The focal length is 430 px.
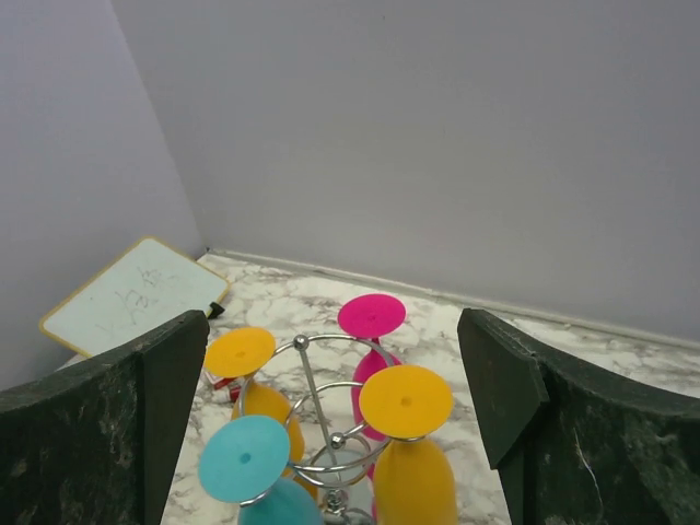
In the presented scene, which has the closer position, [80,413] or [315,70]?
[80,413]

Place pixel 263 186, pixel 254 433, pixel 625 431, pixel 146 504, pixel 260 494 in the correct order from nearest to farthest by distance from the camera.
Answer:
pixel 625 431 → pixel 146 504 → pixel 260 494 → pixel 254 433 → pixel 263 186

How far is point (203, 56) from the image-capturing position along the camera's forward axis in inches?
32.20

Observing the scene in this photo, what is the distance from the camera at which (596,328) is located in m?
0.742

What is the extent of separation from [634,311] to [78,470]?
0.832 m

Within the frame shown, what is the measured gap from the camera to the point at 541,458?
8.9 centimetres

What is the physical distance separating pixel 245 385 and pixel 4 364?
63.0 centimetres

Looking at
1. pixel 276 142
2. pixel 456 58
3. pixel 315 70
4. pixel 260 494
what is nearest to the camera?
pixel 260 494

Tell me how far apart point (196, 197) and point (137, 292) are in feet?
1.099

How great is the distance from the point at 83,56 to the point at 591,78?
86.7 cm

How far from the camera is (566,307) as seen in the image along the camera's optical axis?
2.538 feet

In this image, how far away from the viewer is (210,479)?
0.331 m

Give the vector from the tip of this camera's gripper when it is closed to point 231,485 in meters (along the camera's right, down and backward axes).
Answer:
(-0.086, 0.150, -0.177)

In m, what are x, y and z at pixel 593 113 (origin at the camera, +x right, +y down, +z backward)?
(0.333, -0.208, -0.587)

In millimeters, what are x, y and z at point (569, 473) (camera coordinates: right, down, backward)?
(40, 38, -78)

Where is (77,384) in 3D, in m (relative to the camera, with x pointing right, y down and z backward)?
(-0.054, 0.023, -0.083)

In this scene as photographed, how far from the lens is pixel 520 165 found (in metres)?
0.671

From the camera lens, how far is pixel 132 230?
37.52 inches

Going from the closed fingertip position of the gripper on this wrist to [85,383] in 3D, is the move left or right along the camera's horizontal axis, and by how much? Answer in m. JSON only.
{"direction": "left", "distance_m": 0.046}

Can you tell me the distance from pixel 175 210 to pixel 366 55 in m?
0.620

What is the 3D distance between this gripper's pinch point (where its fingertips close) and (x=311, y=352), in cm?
63.7

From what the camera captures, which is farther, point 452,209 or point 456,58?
point 452,209

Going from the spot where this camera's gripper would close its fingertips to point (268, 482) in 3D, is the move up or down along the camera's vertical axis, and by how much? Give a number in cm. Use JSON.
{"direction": "down", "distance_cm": 14.6}

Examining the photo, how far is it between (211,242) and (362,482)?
78.1cm

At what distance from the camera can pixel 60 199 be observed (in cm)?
80.4

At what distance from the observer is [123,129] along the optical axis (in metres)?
0.894
